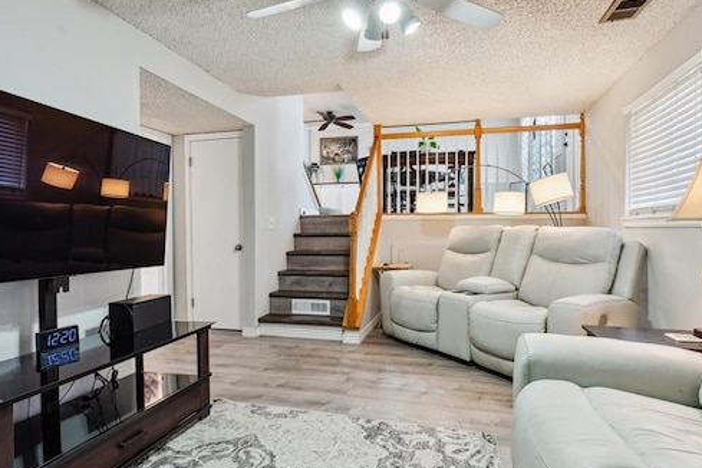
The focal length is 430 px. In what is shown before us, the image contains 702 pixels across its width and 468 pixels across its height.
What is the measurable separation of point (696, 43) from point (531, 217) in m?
2.56

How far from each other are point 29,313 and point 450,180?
5639mm

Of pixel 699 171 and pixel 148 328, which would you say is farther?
pixel 148 328

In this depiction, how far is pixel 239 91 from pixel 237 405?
2.82 m

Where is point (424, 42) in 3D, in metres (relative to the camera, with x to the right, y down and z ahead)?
(0.51, -1.33, 2.99)

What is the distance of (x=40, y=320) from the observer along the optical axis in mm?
1861

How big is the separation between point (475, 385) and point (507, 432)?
0.75 metres

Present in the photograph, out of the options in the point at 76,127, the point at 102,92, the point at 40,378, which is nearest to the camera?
the point at 40,378

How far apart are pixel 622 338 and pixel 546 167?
430cm

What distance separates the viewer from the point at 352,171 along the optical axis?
8.67 meters

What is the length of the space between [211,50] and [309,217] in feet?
8.60

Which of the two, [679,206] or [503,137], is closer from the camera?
[679,206]

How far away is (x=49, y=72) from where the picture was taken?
217 centimetres

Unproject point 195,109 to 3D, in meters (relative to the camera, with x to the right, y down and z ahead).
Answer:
(-1.36, -1.09, 3.77)

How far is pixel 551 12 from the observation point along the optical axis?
256 cm

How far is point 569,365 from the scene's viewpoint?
1601 mm

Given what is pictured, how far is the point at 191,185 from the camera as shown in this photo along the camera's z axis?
460 centimetres

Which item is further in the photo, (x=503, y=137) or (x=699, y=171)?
(x=503, y=137)

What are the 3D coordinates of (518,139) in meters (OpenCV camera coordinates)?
(2.80, -1.56, 7.13)

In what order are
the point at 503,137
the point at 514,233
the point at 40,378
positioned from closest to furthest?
1. the point at 40,378
2. the point at 514,233
3. the point at 503,137

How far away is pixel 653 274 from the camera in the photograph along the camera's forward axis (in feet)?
9.63

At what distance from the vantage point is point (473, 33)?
2838mm

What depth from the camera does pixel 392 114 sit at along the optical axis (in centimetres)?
483
